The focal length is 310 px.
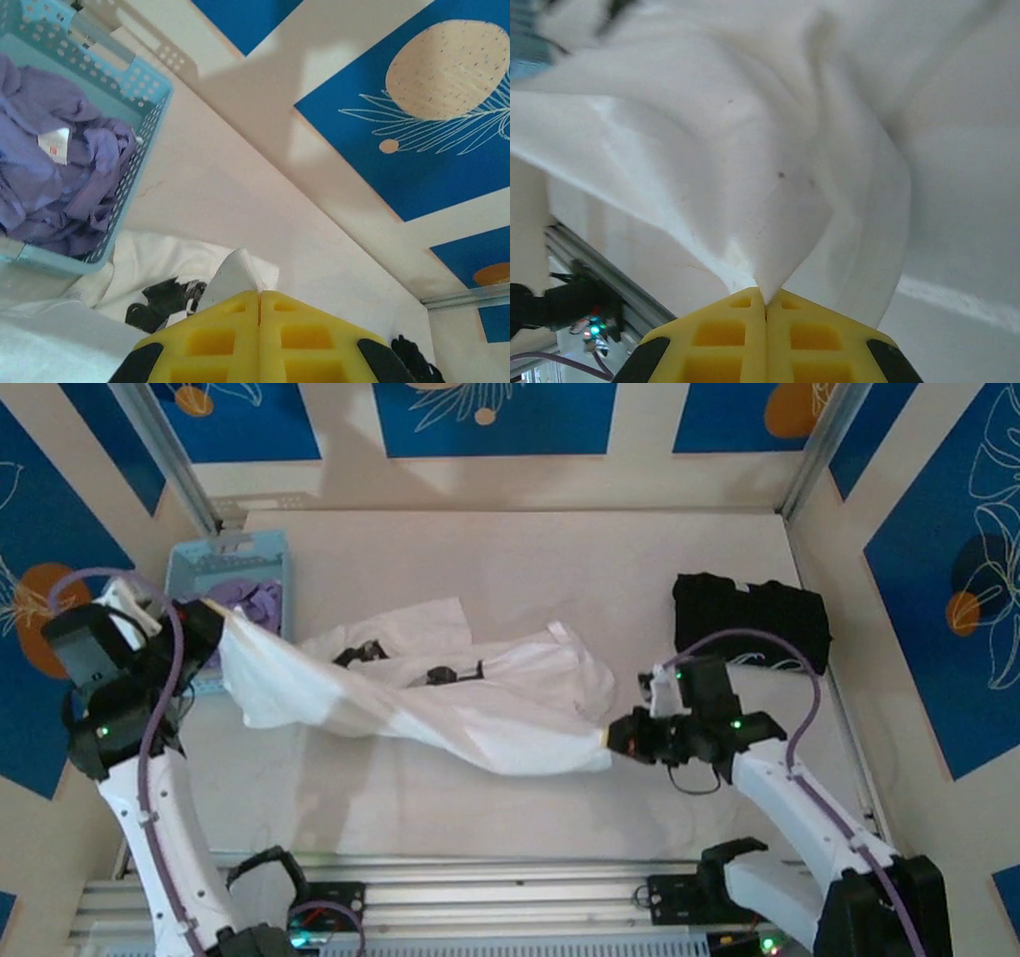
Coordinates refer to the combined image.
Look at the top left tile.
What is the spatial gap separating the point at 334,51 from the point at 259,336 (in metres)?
0.52

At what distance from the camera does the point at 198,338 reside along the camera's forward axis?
71mm

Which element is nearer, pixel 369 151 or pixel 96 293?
pixel 96 293

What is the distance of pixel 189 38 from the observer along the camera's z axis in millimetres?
535

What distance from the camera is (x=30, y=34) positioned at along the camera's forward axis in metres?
0.39

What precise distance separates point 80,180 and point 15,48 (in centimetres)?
19.6

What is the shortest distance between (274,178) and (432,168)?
0.32m

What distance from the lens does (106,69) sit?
42.9cm

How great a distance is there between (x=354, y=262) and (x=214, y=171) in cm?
43.6

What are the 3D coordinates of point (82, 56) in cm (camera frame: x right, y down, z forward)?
(-23.1, -17.8, 41.4)

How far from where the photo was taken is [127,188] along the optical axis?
0.34 metres

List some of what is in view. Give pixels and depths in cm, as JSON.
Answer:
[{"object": "lavender-purple garment", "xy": [56, 175], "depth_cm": 30.9}]

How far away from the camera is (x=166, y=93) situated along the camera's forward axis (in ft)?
1.46

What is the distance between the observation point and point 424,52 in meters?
0.48

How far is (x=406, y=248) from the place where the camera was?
0.83 metres

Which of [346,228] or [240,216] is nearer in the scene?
[240,216]

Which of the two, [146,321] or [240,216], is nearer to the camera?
[146,321]

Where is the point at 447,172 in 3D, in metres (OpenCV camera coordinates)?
(0.389, -0.037, 0.629)
